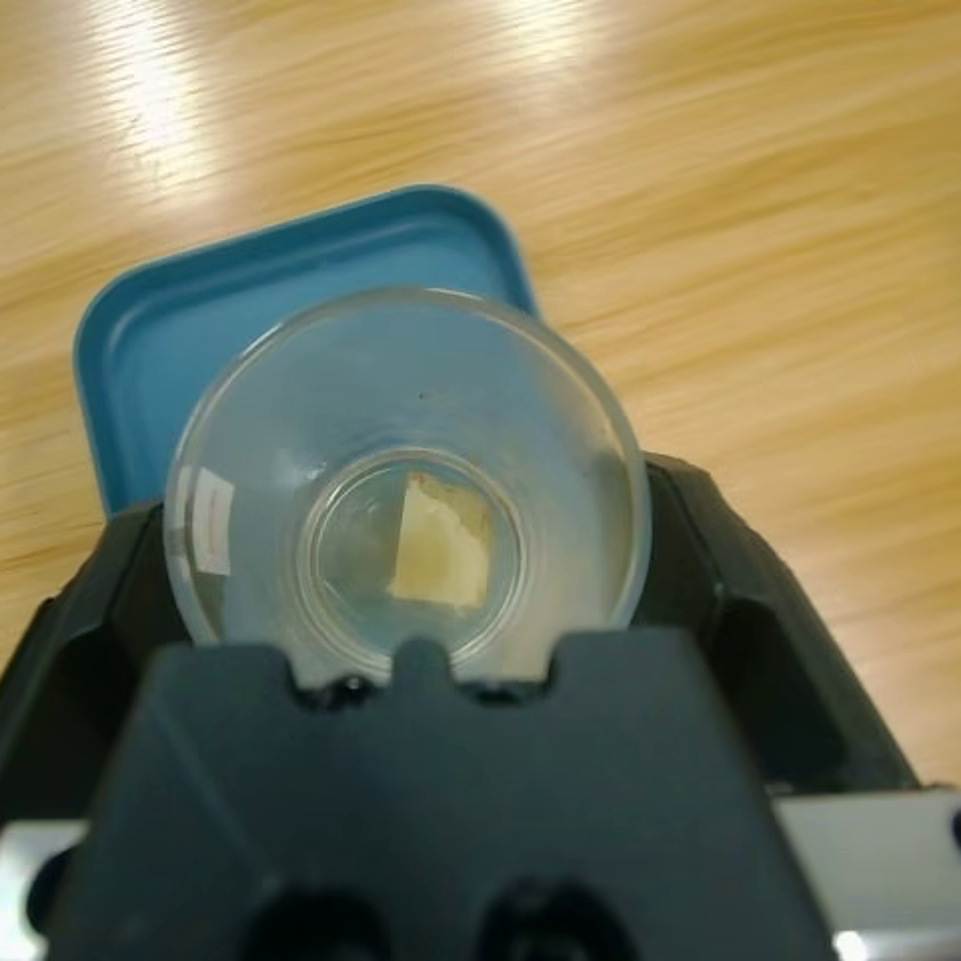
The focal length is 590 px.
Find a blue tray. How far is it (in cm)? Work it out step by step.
Location: (161, 331)
Endpoints: (85, 412), (494, 213)
Size in pixels = sqrt((494 - 85)**2 + (412 - 213)**2) = 455 px
True size ~ 17.3 cm
Depth = focal length * true size / size in pixels = 590 * 17.3 / 455 = 22.4 cm
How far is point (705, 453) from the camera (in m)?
0.22
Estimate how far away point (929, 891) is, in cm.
4.3
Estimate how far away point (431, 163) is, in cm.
23.9
